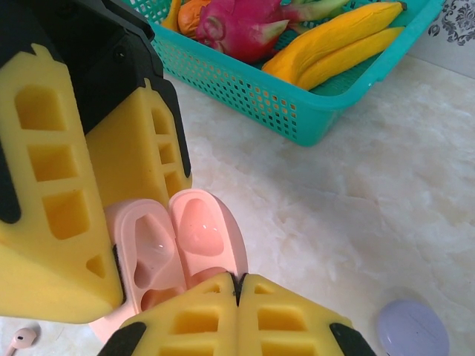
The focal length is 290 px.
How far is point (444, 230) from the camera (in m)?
0.28
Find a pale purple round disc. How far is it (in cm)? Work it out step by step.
Position in the image: (411, 330)
Opposite edges: (378, 327), (444, 327)
Span in pixels = 444 - 378 = 66 px
Real span ≈ 4.7 cm
Depth = focal length * real span / span in pixels = 290 * 4.7 / 66 = 20.7 cm
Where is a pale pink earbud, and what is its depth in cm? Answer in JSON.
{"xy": [24, 339], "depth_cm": 24.2}
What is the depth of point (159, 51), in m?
0.38
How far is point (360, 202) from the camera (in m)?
0.30
